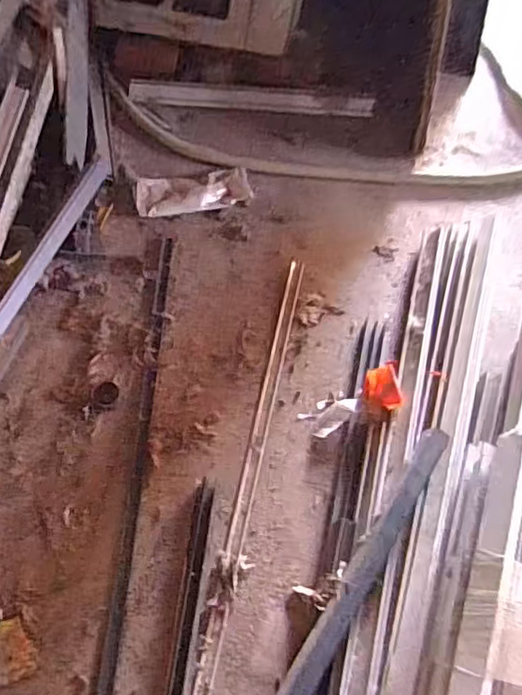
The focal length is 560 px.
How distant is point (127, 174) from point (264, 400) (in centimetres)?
45.8

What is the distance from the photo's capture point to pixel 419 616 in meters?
0.64

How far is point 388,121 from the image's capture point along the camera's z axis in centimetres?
117.7

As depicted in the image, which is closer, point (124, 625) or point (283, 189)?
point (124, 625)

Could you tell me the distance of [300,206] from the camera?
1.04 m

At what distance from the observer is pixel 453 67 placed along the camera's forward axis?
131.0 centimetres

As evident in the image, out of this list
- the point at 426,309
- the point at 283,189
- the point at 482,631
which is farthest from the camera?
the point at 283,189

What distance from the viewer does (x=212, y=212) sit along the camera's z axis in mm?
985

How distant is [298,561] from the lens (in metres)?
0.69

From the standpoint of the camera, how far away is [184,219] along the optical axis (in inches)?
37.88

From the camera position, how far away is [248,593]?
648 mm

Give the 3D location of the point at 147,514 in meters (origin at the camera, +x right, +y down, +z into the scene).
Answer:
(-0.143, 0.212, 0.668)

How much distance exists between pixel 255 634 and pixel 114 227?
0.65 meters

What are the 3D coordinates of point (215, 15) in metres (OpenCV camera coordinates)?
(-0.092, -0.504, 1.036)

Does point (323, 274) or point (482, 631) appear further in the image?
point (323, 274)

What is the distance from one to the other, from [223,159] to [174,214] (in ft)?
0.45

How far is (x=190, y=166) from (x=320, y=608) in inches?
29.07

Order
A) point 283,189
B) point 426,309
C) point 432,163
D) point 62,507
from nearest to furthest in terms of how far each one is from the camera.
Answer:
point 62,507 < point 426,309 < point 283,189 < point 432,163

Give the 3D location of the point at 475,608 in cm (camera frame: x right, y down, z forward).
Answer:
(21.0, 26.5, 57.2)

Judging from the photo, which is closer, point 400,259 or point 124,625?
point 124,625

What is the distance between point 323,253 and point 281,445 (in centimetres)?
36.6

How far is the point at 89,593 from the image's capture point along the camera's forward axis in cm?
59.5

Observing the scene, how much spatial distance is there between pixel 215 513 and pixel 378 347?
14.26 inches
